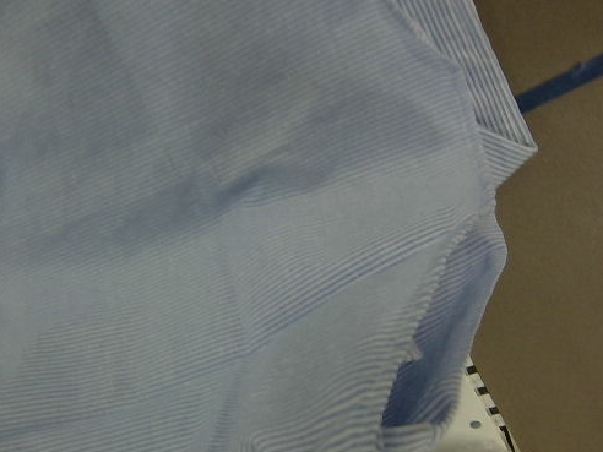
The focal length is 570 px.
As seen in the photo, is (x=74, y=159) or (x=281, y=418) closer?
(x=281, y=418)

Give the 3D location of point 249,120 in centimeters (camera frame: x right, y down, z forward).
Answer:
(-2.4, -4.9, 26.3)

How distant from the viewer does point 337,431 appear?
138mm

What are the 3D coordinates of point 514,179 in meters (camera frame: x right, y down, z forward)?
(0.111, -0.024, 0.304)

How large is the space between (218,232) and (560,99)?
178mm

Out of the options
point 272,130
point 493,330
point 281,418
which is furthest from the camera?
point 493,330

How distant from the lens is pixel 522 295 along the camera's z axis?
0.337 meters

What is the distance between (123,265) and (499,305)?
8.57 inches

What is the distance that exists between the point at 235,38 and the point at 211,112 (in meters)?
0.034

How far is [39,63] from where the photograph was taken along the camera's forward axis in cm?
26.3

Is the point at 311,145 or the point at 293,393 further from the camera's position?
the point at 311,145

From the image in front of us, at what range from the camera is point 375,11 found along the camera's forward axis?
259 millimetres

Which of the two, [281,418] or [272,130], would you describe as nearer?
[281,418]

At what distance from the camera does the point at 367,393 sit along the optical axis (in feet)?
0.471

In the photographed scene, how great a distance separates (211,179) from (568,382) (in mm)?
260

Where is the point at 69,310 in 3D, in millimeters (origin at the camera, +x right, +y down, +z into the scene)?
(-121, 44, 288)

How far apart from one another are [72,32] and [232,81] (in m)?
0.076

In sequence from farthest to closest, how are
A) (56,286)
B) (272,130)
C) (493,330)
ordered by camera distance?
(493,330)
(56,286)
(272,130)

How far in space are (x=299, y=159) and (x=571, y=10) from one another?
0.139 m

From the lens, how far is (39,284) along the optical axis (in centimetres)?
29.2

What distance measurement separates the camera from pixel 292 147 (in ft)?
0.871

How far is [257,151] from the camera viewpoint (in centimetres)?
26.6

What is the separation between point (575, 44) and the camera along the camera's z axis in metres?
0.272
